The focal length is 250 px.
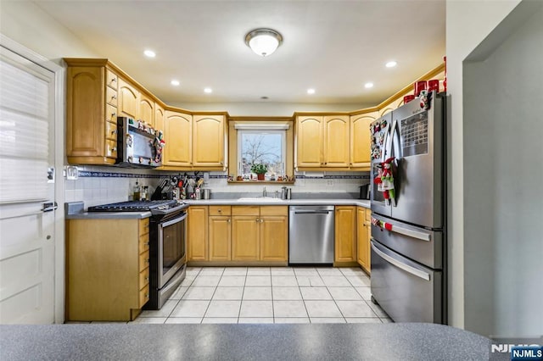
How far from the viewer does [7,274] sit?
1.73 meters

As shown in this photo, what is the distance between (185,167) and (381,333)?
11.8 feet

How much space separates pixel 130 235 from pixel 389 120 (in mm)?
2457

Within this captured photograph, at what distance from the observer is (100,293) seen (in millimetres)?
2158

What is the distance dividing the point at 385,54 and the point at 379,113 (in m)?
1.07

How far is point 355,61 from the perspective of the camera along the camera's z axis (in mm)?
2809

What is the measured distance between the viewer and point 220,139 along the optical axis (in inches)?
151

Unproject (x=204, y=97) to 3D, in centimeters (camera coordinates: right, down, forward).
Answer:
(-105, -131, 395)

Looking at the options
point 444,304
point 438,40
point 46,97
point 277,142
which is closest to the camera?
point 444,304

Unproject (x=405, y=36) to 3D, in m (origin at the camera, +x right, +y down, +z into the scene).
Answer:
(1.25, -1.35, 2.33)

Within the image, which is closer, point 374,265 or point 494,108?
point 494,108

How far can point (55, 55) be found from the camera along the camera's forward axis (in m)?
2.11

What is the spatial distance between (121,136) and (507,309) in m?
3.26

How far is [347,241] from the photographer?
3469 mm

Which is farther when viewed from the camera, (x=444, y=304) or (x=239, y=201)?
(x=239, y=201)

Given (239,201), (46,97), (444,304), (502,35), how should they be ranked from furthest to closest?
(239,201)
(46,97)
(444,304)
(502,35)

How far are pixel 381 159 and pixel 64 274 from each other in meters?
2.96

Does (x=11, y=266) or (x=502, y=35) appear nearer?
(x=502, y=35)

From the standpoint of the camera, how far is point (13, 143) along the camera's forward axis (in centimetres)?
175

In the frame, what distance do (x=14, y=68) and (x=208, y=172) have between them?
8.39 feet

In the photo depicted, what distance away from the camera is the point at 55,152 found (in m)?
2.09

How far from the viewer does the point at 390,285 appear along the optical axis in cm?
211

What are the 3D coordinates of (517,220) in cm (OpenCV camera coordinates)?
(148, 24, 150)
